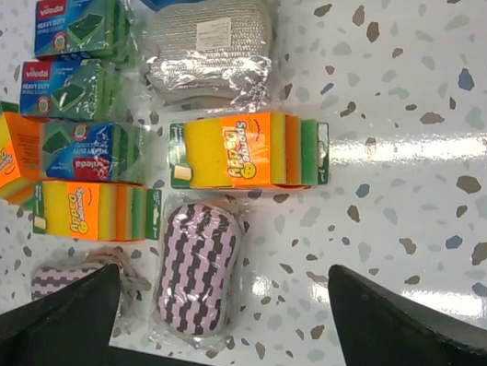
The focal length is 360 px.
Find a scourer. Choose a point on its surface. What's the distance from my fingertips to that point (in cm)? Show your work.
Where the fingertips would meet: pixel (223, 270), depth ≈ 14.9 cm
Scourer: pixel (78, 151), depth ≈ 44.4 cm
Forward = object depth - fingertip depth = 44.4 - 14.9 = 29.5 cm
Right of the fingertips ≈ -18.1 cm
Down from the fingertips ≈ -11.1 cm
Total distance = sqrt(forward^2 + right^2 + down^2) = sqrt(29.5^2 + (-18.1)^2 + (-11.1)^2) = 36.3 cm
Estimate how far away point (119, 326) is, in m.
0.517
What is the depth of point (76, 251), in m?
0.543
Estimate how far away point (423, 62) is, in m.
0.354
